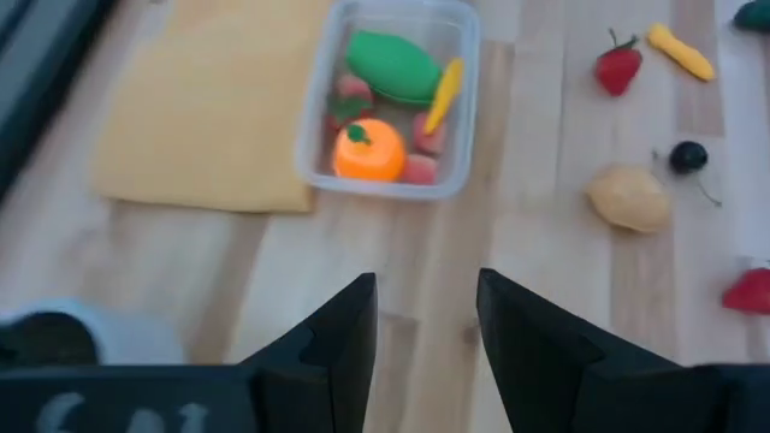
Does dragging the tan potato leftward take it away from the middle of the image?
no
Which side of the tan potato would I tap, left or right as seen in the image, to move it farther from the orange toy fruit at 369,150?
left
